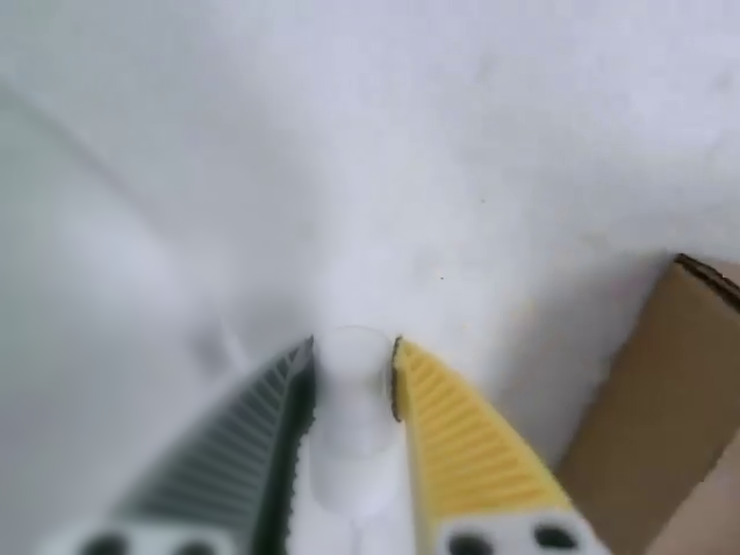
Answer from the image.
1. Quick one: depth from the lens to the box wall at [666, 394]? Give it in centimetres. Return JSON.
{"estimate_cm": 14.5}
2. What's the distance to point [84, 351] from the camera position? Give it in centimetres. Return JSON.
{"estimate_cm": 15.9}
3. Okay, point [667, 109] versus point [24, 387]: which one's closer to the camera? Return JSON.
{"estimate": "point [667, 109]"}
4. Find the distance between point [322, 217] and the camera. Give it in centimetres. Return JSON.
{"estimate_cm": 14.1}
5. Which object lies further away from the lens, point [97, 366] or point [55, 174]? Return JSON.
{"estimate": "point [97, 366]"}
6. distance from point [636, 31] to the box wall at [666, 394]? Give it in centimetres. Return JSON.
{"estimate_cm": 9.4}
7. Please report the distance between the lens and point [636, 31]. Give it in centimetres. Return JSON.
{"estimate_cm": 12.2}
